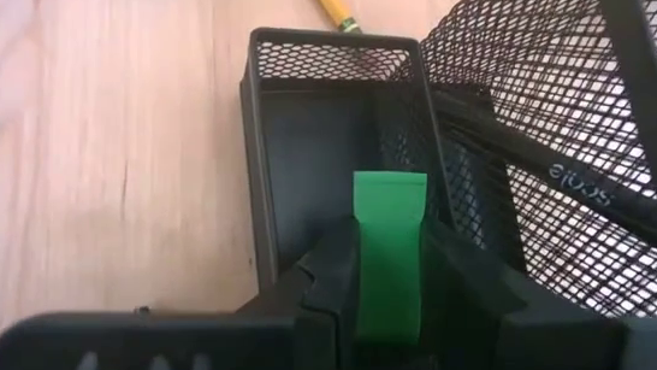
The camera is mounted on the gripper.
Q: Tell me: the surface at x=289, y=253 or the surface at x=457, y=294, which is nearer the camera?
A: surface at x=457, y=294
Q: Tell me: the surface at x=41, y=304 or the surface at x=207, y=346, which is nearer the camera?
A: surface at x=207, y=346
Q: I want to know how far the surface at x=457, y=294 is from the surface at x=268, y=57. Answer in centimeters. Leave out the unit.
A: 8.3
